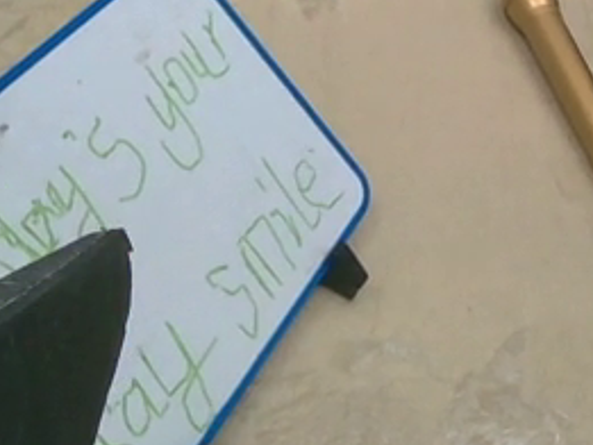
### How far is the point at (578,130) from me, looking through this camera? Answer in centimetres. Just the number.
67.0

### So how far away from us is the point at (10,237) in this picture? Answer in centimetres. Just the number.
45.0

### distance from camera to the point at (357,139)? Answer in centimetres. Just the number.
65.9

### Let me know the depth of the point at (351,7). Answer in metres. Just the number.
0.739

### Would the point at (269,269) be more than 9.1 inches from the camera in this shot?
yes

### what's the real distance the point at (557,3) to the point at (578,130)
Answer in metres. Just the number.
0.125

